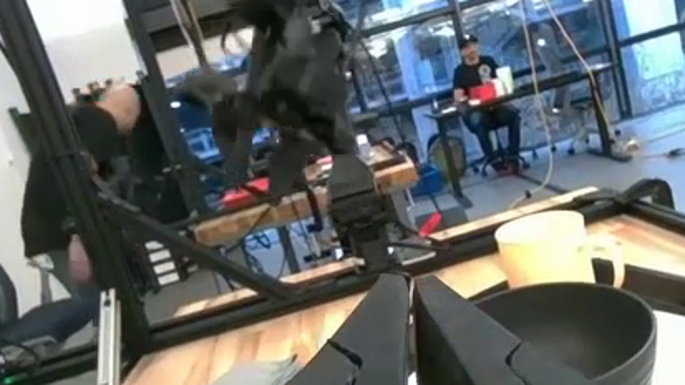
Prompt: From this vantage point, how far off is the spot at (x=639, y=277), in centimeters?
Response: About 51.7 cm.

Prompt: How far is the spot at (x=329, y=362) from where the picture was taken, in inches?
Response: About 2.7 in.

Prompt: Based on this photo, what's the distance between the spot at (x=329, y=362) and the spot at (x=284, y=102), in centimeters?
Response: About 47.1 cm.

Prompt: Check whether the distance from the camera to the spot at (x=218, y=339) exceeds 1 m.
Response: No.

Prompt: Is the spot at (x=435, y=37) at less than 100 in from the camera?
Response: No.

